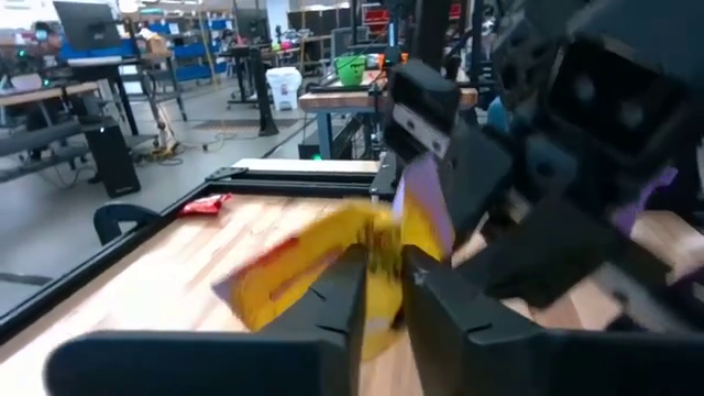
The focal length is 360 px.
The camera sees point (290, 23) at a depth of 5.0 m.
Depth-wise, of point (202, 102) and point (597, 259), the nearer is point (597, 259).
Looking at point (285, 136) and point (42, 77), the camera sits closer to point (42, 77).
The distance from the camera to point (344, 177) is 0.6 m.
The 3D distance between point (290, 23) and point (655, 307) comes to 5.6 m.
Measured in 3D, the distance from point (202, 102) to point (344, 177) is 5.9 m.
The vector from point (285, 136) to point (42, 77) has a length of 2.3 m.
